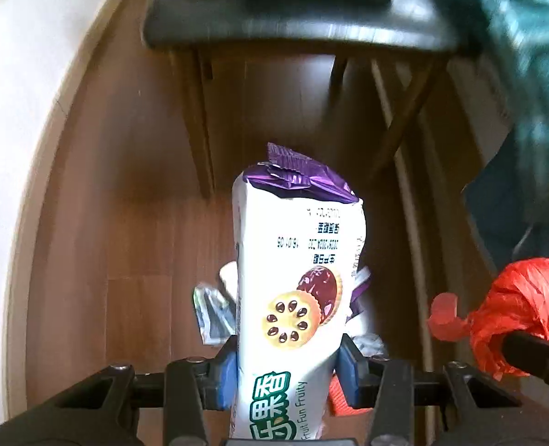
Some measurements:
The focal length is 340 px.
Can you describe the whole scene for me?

A black gripper holds a white packet with a purple end, printed with passion fruit and upside-down writing, over a brown wood-look floor. Behind it is a dark seat on wooden legs, and some crumpled wrappers or scraps lie beneath the packet. A crinkled red bag-like item is at the right, and a pale wall runs along the left.

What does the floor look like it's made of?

Brown wood or wood-look planks

Checking: how far is point (317, 236) from my camera right now in mm?

95 mm, roughly.

Work out how far point (396, 389) is from the dark chair at (302, 23). [mm]

358 mm

Check: the dark chair at (302, 23) nearer than 200 mm to camera? Return a boolean.

False

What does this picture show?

A gripper is holding up a white and purple snack packet with pictures of passion fruit on it, above a brown floor.

